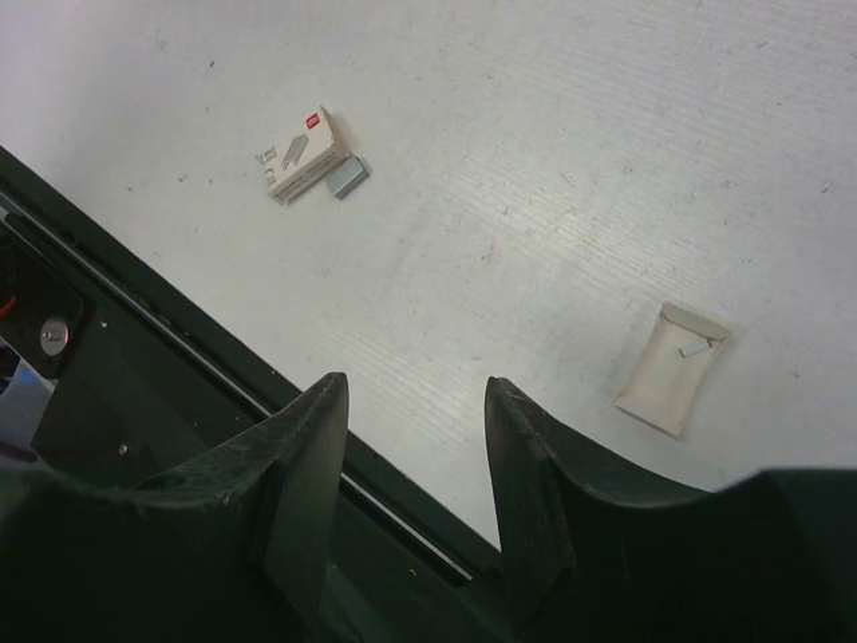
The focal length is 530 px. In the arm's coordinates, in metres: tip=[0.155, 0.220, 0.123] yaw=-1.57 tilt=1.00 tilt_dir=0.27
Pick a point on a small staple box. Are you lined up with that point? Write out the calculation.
Small staple box: at (314, 150)
Going straight down, the gripper lands at: (516, 375)
Gap right in the image ≈ -0.110 m
Gap up in the image ≈ 0.126 m
Image right, in the arm's axes = (cos(yaw), sin(yaw)) = (cos(-1.57), sin(-1.57)) = (0.001, -1.000)
Image up, in the arm's axes = (-sin(yaw), cos(yaw)) = (1.000, 0.001)
Move = gap right × image right + gap up × image up = -0.110 × (0.001, -1.000) + 0.126 × (1.000, 0.001) = (0.126, 0.110) m
Goal = tip + move = (0.155, 0.220) + (0.126, 0.110) = (0.281, 0.330) m
Distance to move = √(0.126² + 0.110²) = 0.167 m
Lined up (within 0.02 m)? 0.167 ≥ 0.02, so no
